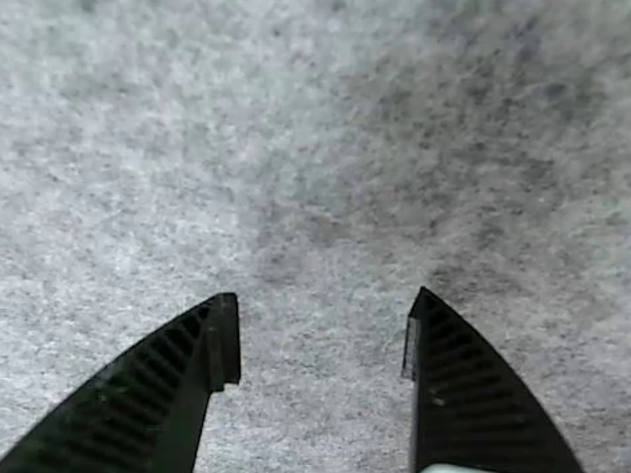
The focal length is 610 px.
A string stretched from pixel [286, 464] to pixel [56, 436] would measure 11 cm.
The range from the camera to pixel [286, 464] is 18 cm.
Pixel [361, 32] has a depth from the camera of 9 cm.
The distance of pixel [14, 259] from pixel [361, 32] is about 9 cm.
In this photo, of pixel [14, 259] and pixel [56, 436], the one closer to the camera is pixel [56, 436].
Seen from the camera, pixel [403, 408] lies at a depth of 16 cm.
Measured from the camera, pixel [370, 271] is 13 cm away.
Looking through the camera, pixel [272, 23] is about 9 cm away.
